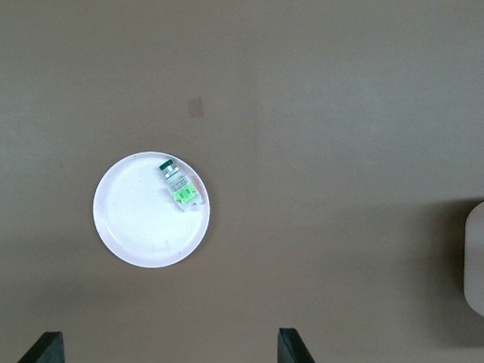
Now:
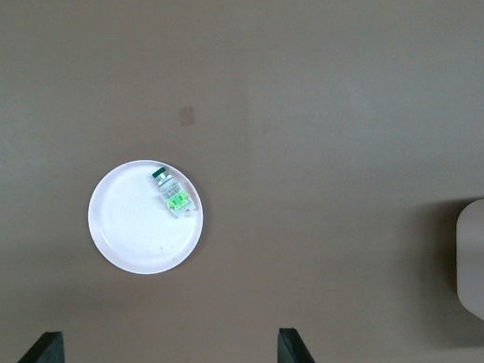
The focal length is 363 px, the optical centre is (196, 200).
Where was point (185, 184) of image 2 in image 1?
[192, 177]
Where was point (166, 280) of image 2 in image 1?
[171, 274]
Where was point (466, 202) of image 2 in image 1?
[476, 201]
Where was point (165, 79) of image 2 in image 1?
[175, 70]
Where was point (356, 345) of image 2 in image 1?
[360, 343]
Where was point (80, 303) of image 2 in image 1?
[83, 295]
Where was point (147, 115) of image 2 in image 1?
[155, 106]
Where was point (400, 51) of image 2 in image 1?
[414, 47]
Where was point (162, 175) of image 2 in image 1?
[169, 167]
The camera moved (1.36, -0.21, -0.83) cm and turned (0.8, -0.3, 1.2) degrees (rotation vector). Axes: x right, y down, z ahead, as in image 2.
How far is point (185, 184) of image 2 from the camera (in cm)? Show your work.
In image 1: (192, 177)
Lens distortion: small
With the camera's turn undone = (192, 177) rotated by (-0.8, 0.3, -1.2) degrees = (193, 182)
Shift in x = 193 - 185 = 8 px, too small to triangulate
Estimated depth ~ 58.4 cm
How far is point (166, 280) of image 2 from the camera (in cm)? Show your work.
In image 1: (171, 274)
Lens distortion: small
With the camera's turn undone = (171, 274) rotated by (-0.8, 0.3, -1.2) degrees = (174, 280)
Shift in x = 174 - 166 = 8 px, too small to triangulate
Estimated depth ~ 60.8 cm
